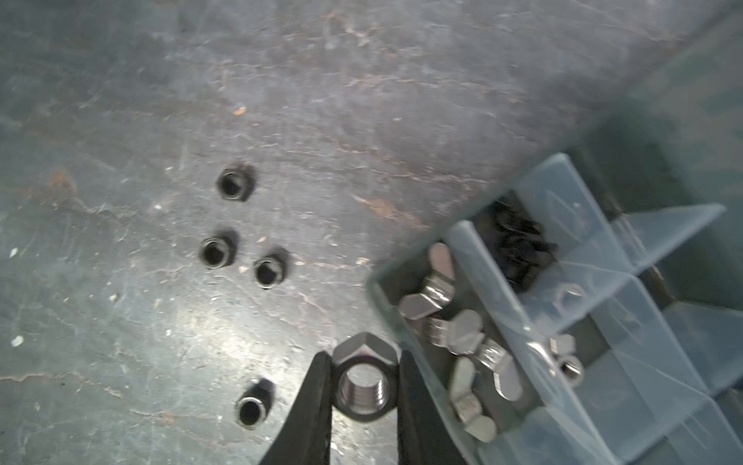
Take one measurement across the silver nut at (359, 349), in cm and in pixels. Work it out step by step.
Real size: about 2.1 cm
Opposite edges: (334, 349), (394, 349)
Size in pixels = 394 - 334 = 60 px
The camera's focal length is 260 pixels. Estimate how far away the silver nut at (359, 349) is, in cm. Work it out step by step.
Distance = focal length * real size / size in pixels = 260 * 2.1 / 60 = 9.1 cm
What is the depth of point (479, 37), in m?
0.207
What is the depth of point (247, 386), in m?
0.189
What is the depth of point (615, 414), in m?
0.158
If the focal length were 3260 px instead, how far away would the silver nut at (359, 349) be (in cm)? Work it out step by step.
Distance = focal length * real size / size in pixels = 3260 * 2.1 / 60 = 114.1 cm
